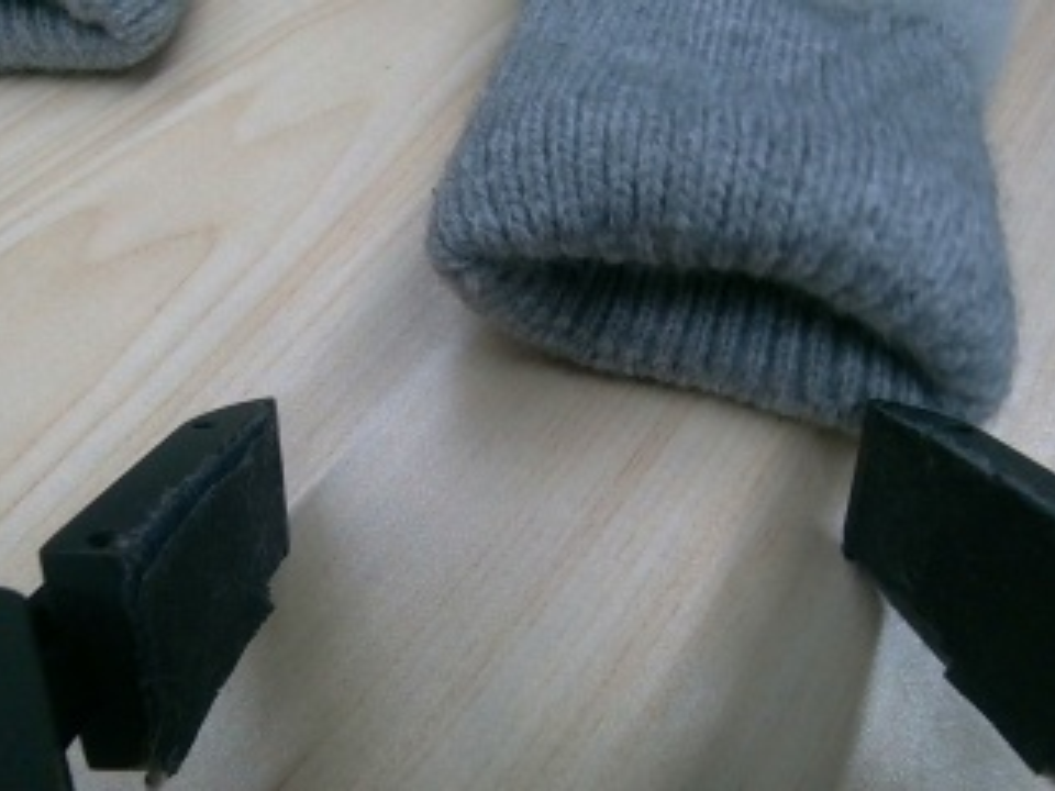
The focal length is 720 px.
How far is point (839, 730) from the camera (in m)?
0.10
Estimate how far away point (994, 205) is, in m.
0.09
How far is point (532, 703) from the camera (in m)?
0.10
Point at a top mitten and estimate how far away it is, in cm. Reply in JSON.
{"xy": [717, 219], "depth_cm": 8.7}
